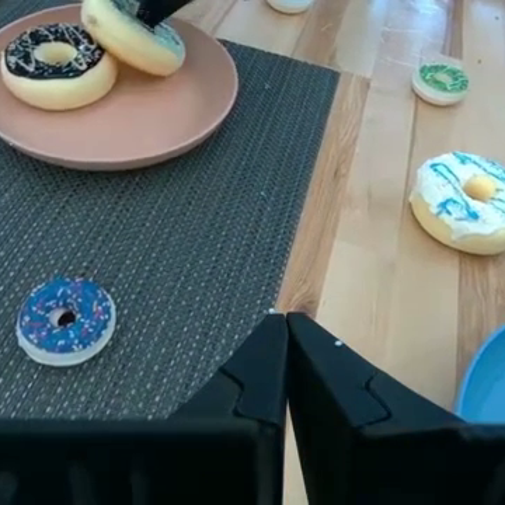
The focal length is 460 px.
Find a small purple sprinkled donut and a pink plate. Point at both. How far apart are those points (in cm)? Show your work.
Small purple sprinkled donut: at (68, 313), depth: about 24.0 cm
Pink plate: at (157, 114), depth: about 34.7 cm
Offset across the image: about 14.2 cm
Depth offset = 34.7 - 24.0 = 10.7 cm
Distance = sqrt(offset across the image^2 + depth offset^2) = sqrt(14.2^2 + 10.7^2) = 17.8 cm
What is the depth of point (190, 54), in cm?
38.4
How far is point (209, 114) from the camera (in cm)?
34.1
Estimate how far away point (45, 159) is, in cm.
28.6
